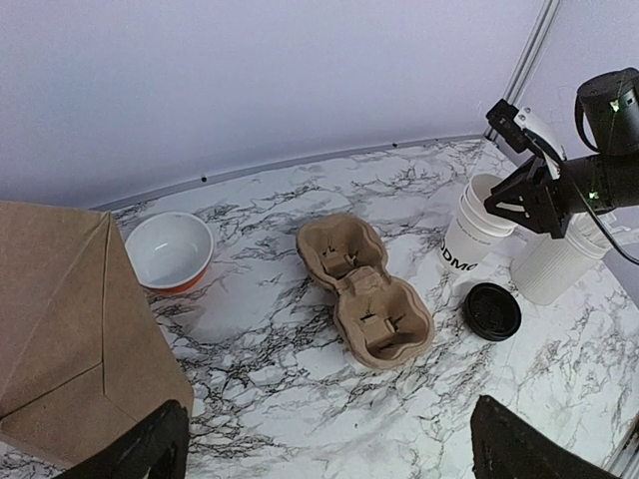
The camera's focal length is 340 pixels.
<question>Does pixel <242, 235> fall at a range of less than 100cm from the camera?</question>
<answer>yes</answer>
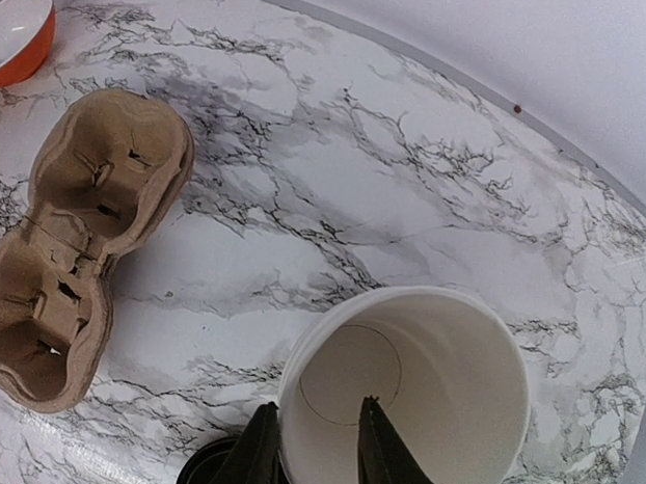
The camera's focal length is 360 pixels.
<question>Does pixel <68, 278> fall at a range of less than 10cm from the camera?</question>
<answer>no</answer>
